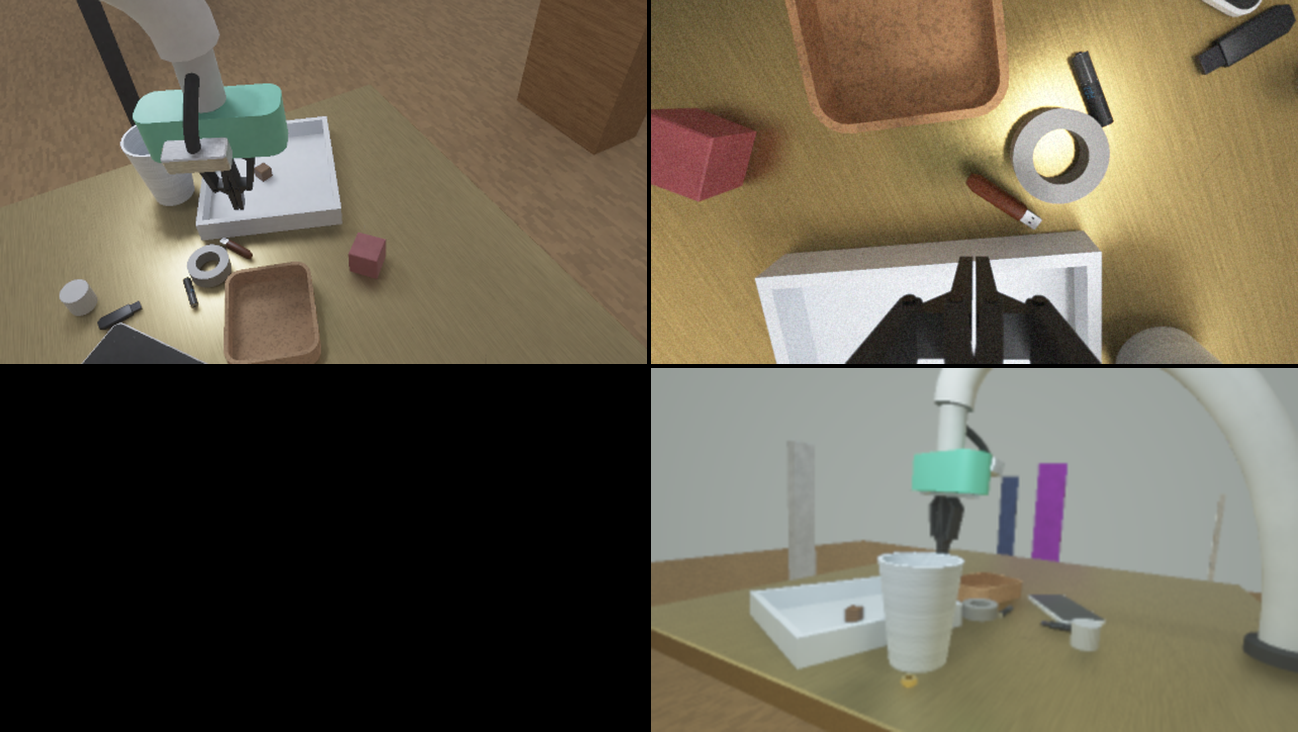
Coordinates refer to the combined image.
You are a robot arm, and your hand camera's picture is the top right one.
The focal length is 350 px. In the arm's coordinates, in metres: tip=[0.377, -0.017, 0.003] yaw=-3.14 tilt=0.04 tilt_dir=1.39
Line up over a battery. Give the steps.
Battery: pixel (1092, 88)
Spot straight below the gripper: (975, 214)
Gap right in the image: about 0.066 m
Gap up in the image: about 0.080 m
Image right, in the arm's axes = (cos(yaw), sin(yaw)) = (cos(-3.14), sin(-3.14)) = (-1.000, -0.002)
Image up, in the arm's axes = (-sin(yaw), cos(yaw)) = (0.002, -1.000)
Move = gap right * image right + gap up * image up = 0.066 * (-1.000, -0.002) + 0.080 * (0.002, -1.000) = (-0.066, -0.080) m
Goal = tip + move = (0.377, -0.017) + (-0.066, -0.080) = (0.311, -0.097) m
Length of the move = sqrt((-0.066)^2 + (-0.080)^2) = 0.104 m
Already lined up (within 0.02 m)? 0.104 >= 0.02, so no
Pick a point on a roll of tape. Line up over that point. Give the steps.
Roll of tape: pixel (1081, 172)
Spot straight below the gripper: (975, 214)
Gap right in the image: about 0.062 m
Gap up in the image: about 0.032 m
Image right, in the arm's axes = (cos(yaw), sin(yaw)) = (cos(-3.14), sin(-3.14)) = (-1.000, -0.002)
Image up, in the arm's axes = (-sin(yaw), cos(yaw)) = (0.002, -1.000)
Move = gap right * image right + gap up * image up = 0.062 * (-1.000, -0.002) + 0.032 * (0.002, -1.000) = (-0.062, -0.032) m
Goal = tip + move = (0.377, -0.017) + (-0.062, -0.032) = (0.315, -0.049) m
Length of the move = sqrt((-0.062)^2 + (-0.032)^2) = 0.070 m
Already lined up (within 0.02 m)? 0.070 >= 0.02, so no
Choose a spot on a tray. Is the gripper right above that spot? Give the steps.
Tray: pixel (900, 61)
Spot straight below the gripper: (975, 214)
Gap right in the image: about -0.044 m
Gap up in the image: about 0.095 m
Image right, in the arm's axes = (cos(yaw), sin(yaw)) = (cos(-3.14), sin(-3.14)) = (-1.000, -0.002)
Image up, in the arm's axes = (-sin(yaw), cos(yaw)) = (0.002, -1.000)
Move = gap right * image right + gap up * image up = -0.044 * (-1.000, -0.002) + 0.095 * (0.002, -1.000) = (0.044, -0.095) m
Goal = tip + move = (0.377, -0.017) + (0.044, -0.095) = (0.421, -0.112) m
Length of the move = sqrt(0.044^2 + (-0.095)^2) = 0.105 m
Lined up (within 0.02 m)? 0.105 >= 0.02, so no
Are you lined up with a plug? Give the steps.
Plug: pixel (1002, 200)
Spot straight below the gripper: (975, 214)
Gap right in the image: about 0.017 m
Gap up in the image: about 0.014 m
Image right, in the arm's axes = (cos(yaw), sin(yaw)) = (cos(-3.14), sin(-3.14)) = (-1.000, -0.002)
Image up, in the arm's axes = (-sin(yaw), cos(yaw)) = (0.002, -1.000)
Move = gap right * image right + gap up * image up = 0.017 * (-1.000, -0.002) + 0.014 * (0.002, -1.000) = (-0.017, -0.014) m
Goal = tip + move = (0.377, -0.017) + (-0.017, -0.014) = (0.360, -0.031) m
Length of the move = sqrt((-0.017)^2 + (-0.014)^2) = 0.022 m
Lined up (within 0.02 m)? 0.022 >= 0.02, so no
